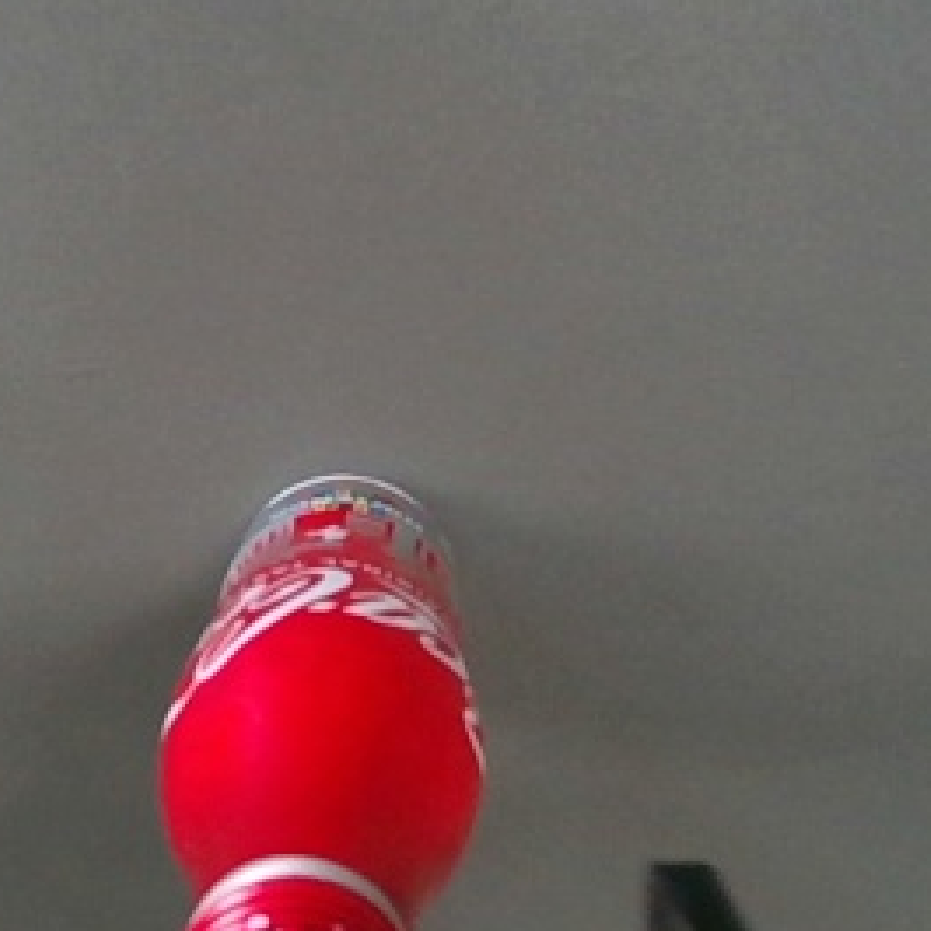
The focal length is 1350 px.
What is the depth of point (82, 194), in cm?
30.1
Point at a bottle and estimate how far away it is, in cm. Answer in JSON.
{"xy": [320, 733], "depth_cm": 20.2}
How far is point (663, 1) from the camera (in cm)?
29.4
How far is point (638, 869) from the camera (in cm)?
32.7
